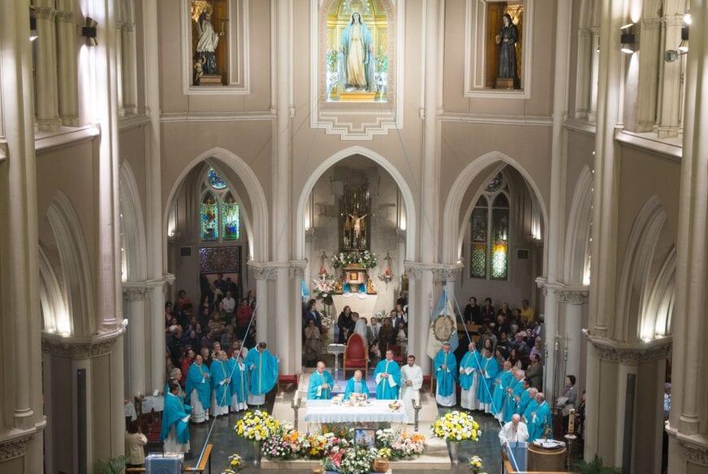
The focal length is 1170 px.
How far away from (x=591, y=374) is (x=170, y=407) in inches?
287

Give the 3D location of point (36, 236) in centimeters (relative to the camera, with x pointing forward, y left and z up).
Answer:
(1424, 385, 1)

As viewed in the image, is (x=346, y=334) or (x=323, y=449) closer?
(x=323, y=449)

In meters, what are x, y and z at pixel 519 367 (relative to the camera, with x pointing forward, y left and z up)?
(22.36, -3.17, -2.49)

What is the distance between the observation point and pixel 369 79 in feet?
82.3

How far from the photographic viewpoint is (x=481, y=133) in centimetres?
2412

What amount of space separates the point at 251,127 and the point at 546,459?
9.48 m

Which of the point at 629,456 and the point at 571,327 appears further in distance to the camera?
the point at 571,327

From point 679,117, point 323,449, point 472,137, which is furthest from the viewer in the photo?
point 472,137

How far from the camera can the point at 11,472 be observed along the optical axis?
1432 cm

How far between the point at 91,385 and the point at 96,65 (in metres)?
4.94

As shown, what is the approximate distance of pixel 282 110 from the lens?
80.5 ft

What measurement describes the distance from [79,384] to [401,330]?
10.5 metres

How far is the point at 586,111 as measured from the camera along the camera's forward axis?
71.7 feet

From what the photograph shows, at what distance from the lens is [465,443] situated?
21.9 metres

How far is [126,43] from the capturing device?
2158 cm

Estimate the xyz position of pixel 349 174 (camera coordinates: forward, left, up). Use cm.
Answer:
(3063, 12, 163)

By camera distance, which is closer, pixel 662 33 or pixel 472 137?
pixel 662 33

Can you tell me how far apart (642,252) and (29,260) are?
8963 mm

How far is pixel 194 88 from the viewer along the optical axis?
2397cm

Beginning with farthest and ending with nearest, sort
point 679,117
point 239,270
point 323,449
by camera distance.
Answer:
point 239,270
point 323,449
point 679,117

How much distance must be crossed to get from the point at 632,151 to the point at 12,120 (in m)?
8.96

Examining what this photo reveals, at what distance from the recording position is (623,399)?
18489 mm
